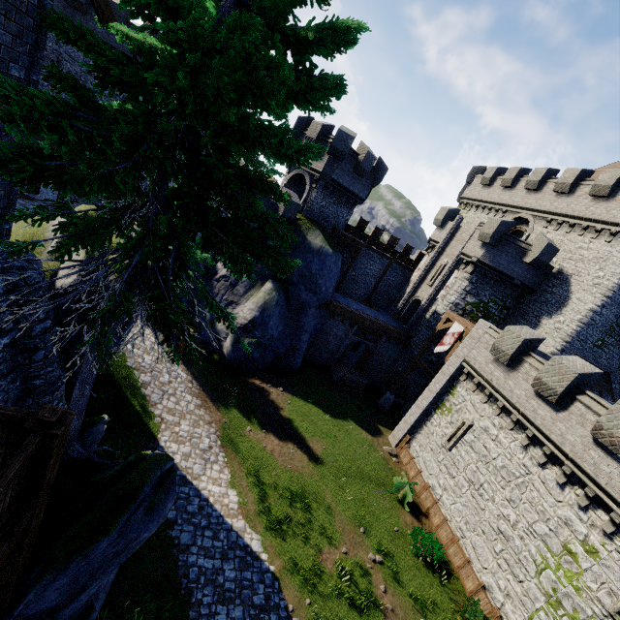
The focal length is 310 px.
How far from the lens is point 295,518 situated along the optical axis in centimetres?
1406

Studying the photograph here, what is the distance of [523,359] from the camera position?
1634 cm

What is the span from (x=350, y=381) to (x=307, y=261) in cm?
1087

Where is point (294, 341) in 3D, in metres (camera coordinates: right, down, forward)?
(-1.25, 2.45, 24.17)

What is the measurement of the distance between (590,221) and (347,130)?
18565 mm

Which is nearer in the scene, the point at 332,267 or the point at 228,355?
the point at 228,355

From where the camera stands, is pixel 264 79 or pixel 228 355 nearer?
pixel 264 79

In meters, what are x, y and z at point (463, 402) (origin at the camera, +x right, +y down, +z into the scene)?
(9.47, 5.71, 19.12)

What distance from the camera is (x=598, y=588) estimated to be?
37.3 ft

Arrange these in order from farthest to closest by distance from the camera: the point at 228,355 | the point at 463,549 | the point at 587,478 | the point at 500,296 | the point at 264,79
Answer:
1. the point at 500,296
2. the point at 228,355
3. the point at 463,549
4. the point at 587,478
5. the point at 264,79

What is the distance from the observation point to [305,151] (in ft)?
15.3

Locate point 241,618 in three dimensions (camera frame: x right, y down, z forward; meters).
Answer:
(-2.23, 10.05, 10.10)

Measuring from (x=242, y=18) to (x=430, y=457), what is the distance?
73.3 ft

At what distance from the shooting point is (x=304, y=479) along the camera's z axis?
16234mm

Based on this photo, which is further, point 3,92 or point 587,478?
point 587,478

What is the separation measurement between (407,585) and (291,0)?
20.3 metres

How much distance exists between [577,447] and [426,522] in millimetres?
9212

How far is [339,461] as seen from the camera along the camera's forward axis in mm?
18422

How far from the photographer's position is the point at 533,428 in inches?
585

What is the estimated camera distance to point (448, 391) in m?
20.4

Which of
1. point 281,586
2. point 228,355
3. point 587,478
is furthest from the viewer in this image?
point 228,355

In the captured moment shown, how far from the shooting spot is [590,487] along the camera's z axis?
1228 centimetres

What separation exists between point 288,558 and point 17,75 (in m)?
16.2
